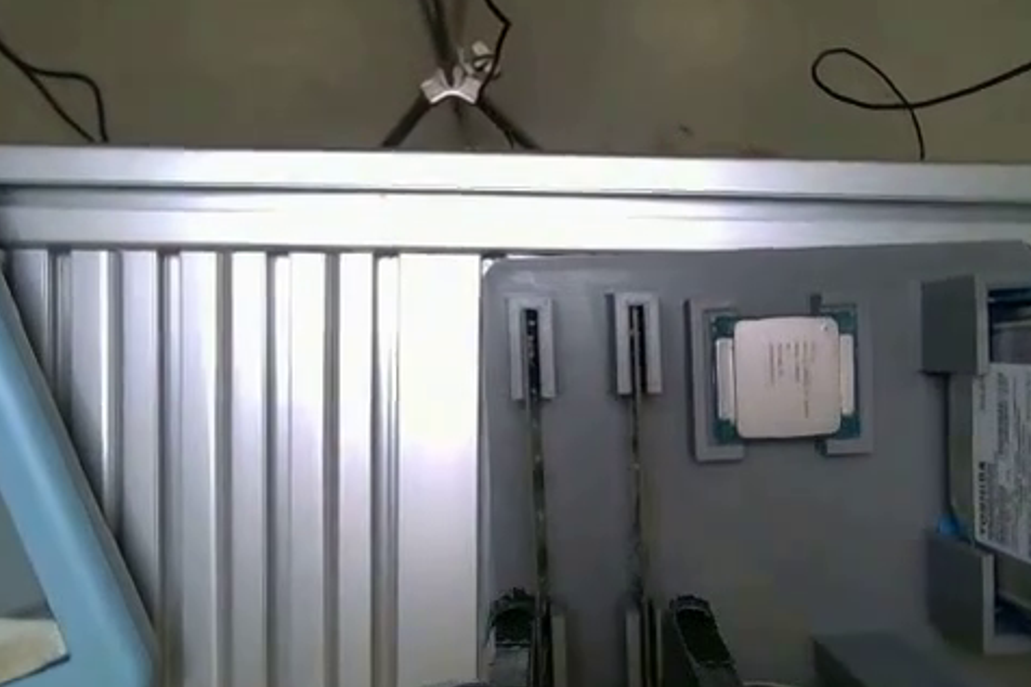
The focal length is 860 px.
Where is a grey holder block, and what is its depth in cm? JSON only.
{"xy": [960, 571], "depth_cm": 29.2}
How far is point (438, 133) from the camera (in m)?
0.821
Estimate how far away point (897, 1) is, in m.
1.177
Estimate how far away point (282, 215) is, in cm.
31.3
